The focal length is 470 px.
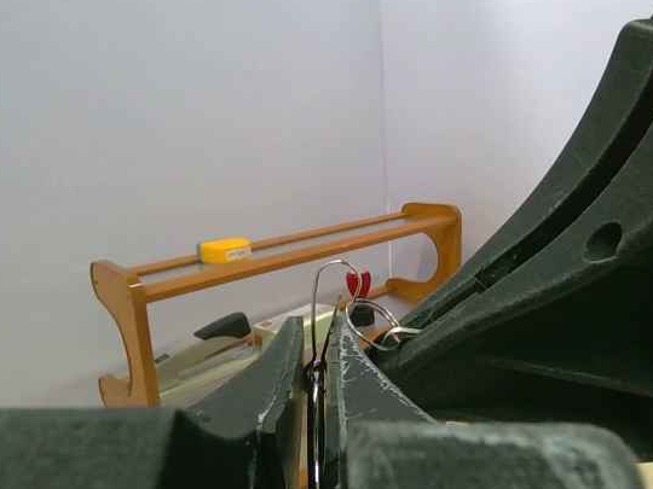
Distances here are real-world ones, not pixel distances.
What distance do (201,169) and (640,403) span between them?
0.602 m

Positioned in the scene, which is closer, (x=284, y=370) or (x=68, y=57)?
(x=284, y=370)

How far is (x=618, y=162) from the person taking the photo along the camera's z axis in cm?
10.4

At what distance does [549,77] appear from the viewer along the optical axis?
631 mm

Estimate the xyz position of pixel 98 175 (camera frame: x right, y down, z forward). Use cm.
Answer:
(-26.8, -8.1, 56.3)

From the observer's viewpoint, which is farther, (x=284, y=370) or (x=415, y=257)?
(x=415, y=257)

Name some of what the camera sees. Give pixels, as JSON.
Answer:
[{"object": "upright keyring", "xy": [330, 274]}]

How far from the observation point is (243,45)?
2.197ft

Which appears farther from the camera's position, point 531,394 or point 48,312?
point 48,312

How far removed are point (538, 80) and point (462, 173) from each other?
7.10 inches

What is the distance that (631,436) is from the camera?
0.120 m

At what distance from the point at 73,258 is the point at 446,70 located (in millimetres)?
605

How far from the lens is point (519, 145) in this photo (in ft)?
2.234

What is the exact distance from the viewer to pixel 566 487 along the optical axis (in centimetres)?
3.0

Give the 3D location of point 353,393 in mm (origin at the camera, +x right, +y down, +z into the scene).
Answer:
(5, 27, 86)

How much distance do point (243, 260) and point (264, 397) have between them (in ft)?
1.391

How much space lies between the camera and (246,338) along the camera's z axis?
0.582 metres

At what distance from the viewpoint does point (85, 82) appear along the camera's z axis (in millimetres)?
545
